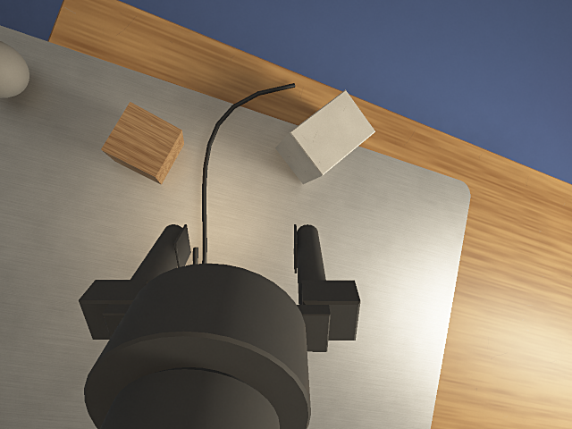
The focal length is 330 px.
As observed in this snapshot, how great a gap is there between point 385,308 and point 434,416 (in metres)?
0.12

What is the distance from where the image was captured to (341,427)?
31.2 cm

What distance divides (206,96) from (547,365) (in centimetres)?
47.4

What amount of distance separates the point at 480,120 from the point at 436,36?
345 millimetres

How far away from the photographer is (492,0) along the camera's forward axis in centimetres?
127.0

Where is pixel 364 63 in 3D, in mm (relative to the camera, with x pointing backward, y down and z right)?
(-1112, -511, 264)

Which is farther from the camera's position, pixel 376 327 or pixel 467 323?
pixel 467 323

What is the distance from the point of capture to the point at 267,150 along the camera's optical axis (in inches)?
12.10

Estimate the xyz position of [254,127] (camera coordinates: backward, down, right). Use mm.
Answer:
(-305, -81, -29)

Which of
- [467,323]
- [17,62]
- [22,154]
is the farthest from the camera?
[467,323]

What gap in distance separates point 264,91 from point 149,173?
0.13 m

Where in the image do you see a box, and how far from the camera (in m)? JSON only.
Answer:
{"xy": [324, 138], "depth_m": 0.267}

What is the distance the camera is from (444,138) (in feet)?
1.18

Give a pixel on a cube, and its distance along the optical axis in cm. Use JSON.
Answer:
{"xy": [144, 143], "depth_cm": 24.2}

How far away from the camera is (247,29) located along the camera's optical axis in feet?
3.32

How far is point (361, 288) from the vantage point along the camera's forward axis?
325 millimetres

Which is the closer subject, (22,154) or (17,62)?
(17,62)

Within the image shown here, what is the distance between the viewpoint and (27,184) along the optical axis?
257 mm

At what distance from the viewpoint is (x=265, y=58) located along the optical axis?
102.4 cm
